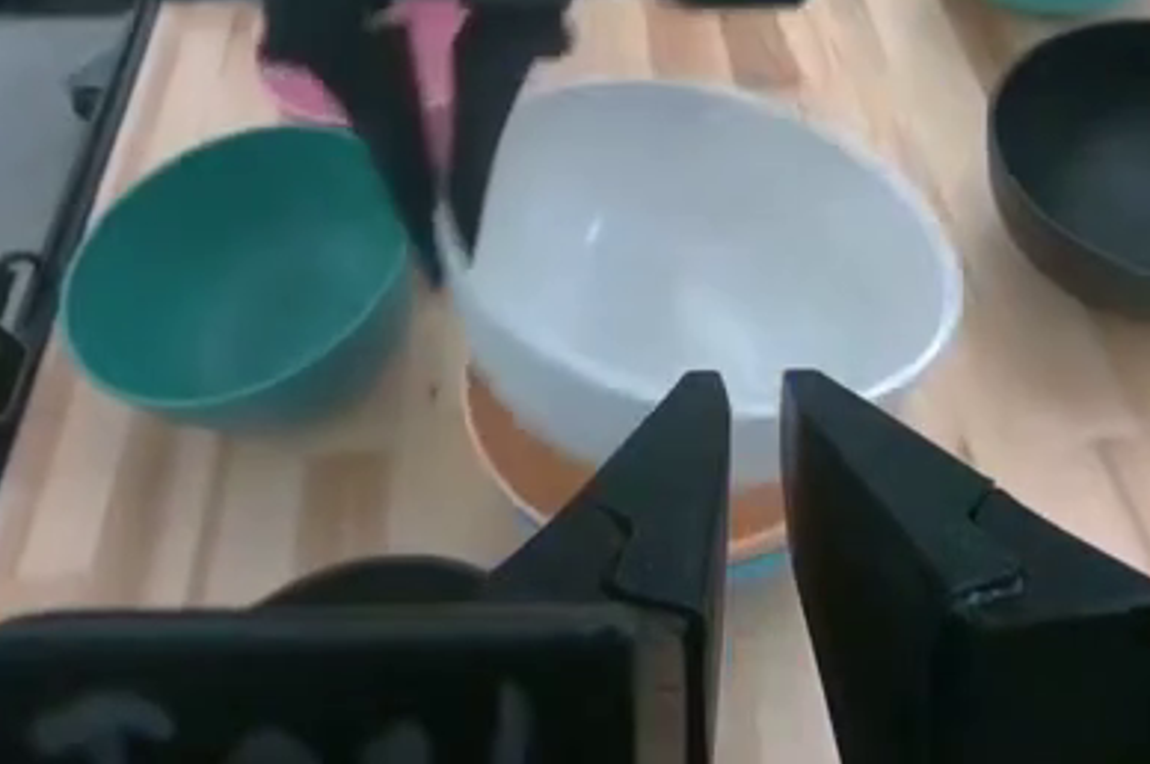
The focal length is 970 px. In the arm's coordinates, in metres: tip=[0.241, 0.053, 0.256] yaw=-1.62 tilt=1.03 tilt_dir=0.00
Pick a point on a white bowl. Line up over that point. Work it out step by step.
White bowl: at (700, 279)
Where the gripper would land: below the picture
Offset right in the picture ≈ -0.010 m
Offset up in the picture ≈ 0.137 m
Picture right, in the arm's axes = (cos(yaw), sin(yaw)) = (cos(-1.62), sin(-1.62)) = (-0.049, -0.999)
Picture up, in the arm's axes = (-sin(yaw), cos(yaw)) = (0.999, -0.049)
Move = offset right × picture right + offset up × picture up = -0.010 × (-0.049, -0.999) + 0.137 × (0.999, -0.049) = (0.137, 0.003) m
Goal = tip + move = (0.241, 0.053) + (0.137, 0.003) = (0.378, 0.056) m
Length of the move = √(0.137² + 0.003²) = 0.137 m
Lined up to begin with (within 0.02 m)? 0.137 ≥ 0.02, so no
